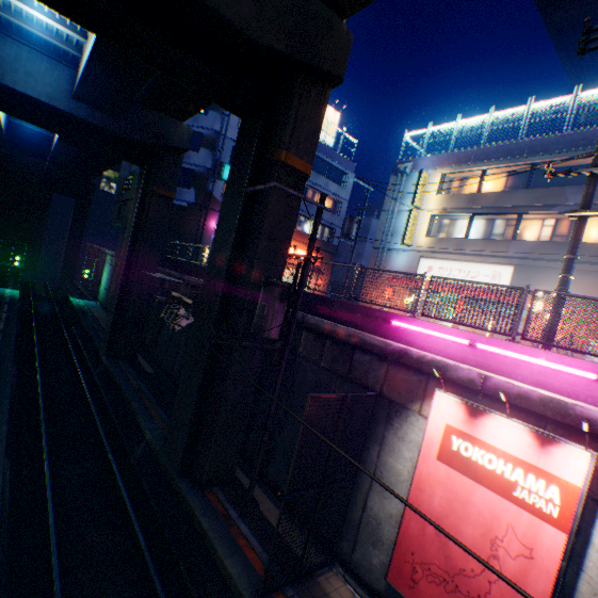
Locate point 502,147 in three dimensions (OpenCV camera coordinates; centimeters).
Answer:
(1259, -935, 2132)

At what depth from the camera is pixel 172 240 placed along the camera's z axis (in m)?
28.1

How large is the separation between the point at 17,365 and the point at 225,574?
58.5 ft

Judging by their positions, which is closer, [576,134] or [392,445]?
[392,445]

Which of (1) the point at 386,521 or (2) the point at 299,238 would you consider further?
(2) the point at 299,238

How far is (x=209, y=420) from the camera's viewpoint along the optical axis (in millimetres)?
11159

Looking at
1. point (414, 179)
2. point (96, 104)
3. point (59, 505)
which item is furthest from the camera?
point (414, 179)

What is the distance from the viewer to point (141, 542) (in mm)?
9461

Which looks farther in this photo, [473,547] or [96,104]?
[96,104]

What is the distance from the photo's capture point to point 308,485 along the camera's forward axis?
8018 millimetres

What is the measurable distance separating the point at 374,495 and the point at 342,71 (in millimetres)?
12495

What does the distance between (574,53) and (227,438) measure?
133 feet

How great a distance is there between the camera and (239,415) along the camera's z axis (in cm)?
1152

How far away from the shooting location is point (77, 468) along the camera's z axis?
12.4 meters

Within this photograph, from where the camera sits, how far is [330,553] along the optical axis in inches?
369

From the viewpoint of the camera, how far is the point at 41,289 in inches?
1821

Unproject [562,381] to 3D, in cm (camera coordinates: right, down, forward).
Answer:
(504, 157, 653)

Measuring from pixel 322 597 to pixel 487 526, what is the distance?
4.62 m

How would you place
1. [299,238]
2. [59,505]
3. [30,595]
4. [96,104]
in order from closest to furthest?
[30,595] → [59,505] → [96,104] → [299,238]

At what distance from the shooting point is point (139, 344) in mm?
22352

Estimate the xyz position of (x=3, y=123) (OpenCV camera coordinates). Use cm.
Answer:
(-2257, -1343, 2619)

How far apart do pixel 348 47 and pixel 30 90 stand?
15.7 metres

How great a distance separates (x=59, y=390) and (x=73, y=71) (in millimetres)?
16510
